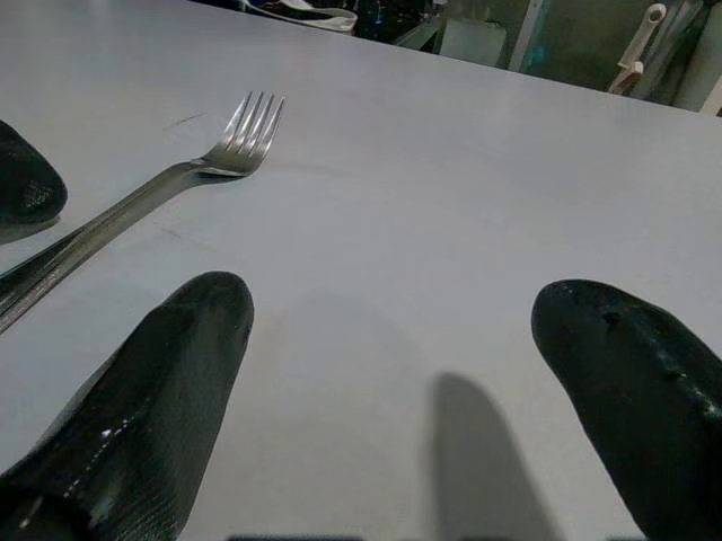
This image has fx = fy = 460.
Q: What's the distance to the spot at <167, 309> from the camera position? Roughly is fine. Write numbers in words.
A: eight centimetres
Q: What's farther from the viewpoint: the spot at <178, 366> or the spot at <18, 345>?
A: the spot at <18, 345>
Q: Given the spot at <363, 134> and the spot at <299, 269>, return the one closer to the camera.
A: the spot at <299, 269>
Q: I need the actual distance from the spot at <167, 309> to the spot at <299, 269>, not the on-screen one. Roughly is fine. Write numbers in words.
A: seven centimetres
Q: depth check: the spot at <403, 436> vs the spot at <226, 132>, which is farther
A: the spot at <226, 132>
